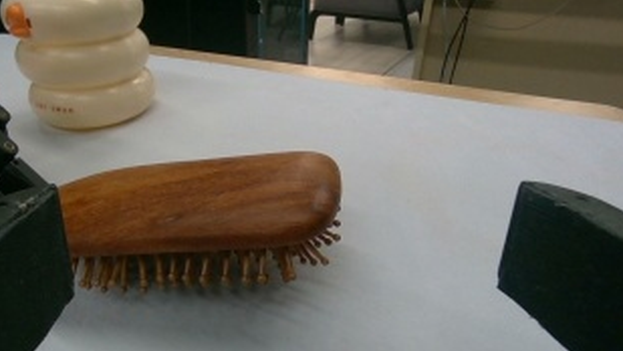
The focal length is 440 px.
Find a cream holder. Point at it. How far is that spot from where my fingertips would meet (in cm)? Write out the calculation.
Where the fingertips would meet: at (288, 233), depth ≈ 11.2 cm
Cream holder: at (73, 19), depth ≈ 30.2 cm
Ahead = object depth - fingertip depth = 30.2 - 11.2 = 19.0 cm
Right of the fingertips ≈ -13.3 cm
Down from the fingertips ≈ -13.7 cm
Distance = √(ahead² + right² + down²) = √(19.0² + (-13.3)² + (-13.7)²) = 26.9 cm
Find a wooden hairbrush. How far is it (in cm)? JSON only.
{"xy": [196, 222], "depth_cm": 16.4}
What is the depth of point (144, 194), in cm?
18.2
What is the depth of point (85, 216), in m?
0.175
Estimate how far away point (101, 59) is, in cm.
32.3
